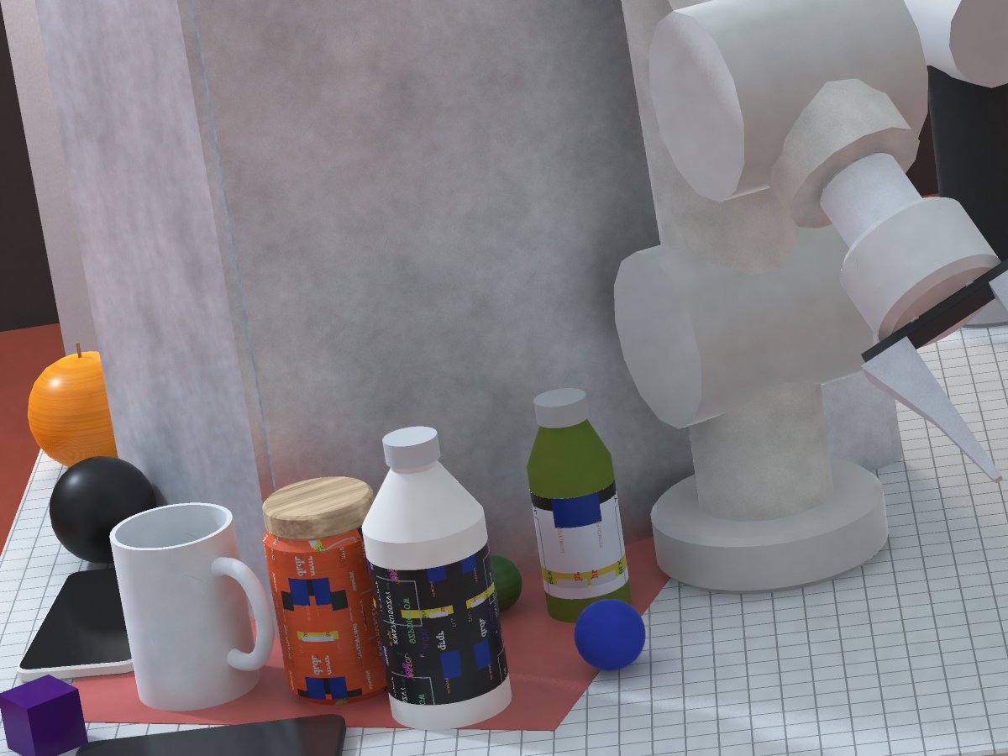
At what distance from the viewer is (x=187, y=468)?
2514 mm

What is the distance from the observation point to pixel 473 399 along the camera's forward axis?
2.431 m

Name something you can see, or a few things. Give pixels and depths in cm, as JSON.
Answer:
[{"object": "cube", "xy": [43, 717], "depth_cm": 230.9}, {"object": "jar", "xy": [323, 590], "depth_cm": 230.1}]

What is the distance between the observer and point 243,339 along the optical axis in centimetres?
236.4

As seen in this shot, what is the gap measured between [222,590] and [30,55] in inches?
56.26

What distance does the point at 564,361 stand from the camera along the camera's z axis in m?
2.450

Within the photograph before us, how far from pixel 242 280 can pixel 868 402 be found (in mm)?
424

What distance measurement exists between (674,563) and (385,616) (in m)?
0.224

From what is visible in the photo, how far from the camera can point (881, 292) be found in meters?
2.155

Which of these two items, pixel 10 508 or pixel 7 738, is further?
pixel 10 508

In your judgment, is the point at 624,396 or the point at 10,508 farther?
the point at 10,508

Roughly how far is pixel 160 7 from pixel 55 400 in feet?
1.531

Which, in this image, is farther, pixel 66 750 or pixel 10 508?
pixel 10 508

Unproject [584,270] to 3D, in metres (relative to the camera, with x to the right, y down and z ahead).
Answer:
(0.047, -0.063, 2.440)

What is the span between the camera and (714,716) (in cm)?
224.5

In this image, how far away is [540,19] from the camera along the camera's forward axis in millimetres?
2389

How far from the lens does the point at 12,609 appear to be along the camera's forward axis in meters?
2.541

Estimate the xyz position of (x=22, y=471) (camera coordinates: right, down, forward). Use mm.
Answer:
(-602, 117, 5204)
